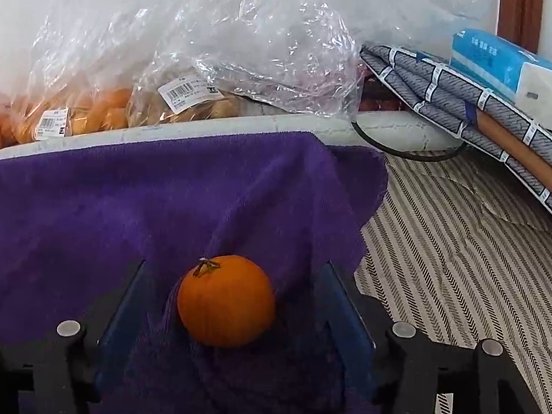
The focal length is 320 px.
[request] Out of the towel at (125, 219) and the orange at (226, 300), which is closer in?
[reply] The orange
